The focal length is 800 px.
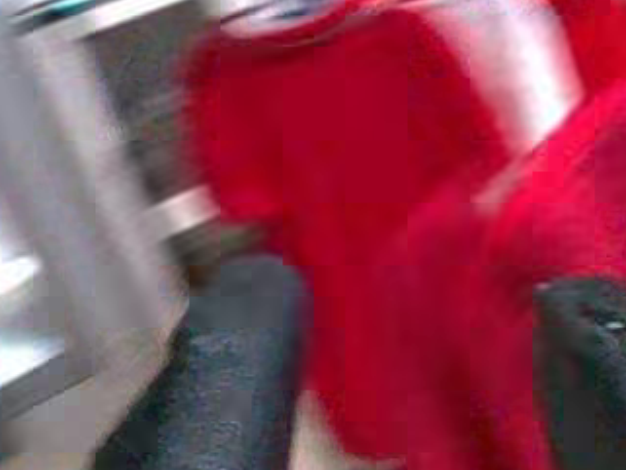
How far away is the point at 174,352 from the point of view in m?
0.074

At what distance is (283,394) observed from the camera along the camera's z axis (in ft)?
0.244

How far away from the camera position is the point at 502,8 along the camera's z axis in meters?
0.925

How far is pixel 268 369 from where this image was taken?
0.073 meters

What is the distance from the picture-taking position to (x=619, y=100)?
15.6 cm

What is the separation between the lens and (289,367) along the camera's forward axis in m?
0.078

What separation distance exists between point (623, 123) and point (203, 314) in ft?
0.355

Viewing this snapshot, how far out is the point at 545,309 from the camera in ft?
0.282

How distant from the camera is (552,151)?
150 millimetres

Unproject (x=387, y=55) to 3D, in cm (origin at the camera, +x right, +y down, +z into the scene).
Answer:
(8.6, -20.3, 90.5)

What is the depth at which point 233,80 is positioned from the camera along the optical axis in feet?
3.187

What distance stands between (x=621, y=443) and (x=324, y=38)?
88.0cm

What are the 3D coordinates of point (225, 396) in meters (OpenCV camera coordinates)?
(-0.007, 0.014, 0.068)

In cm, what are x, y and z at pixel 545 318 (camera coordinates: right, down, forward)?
(2.5, 0.9, 8.6)
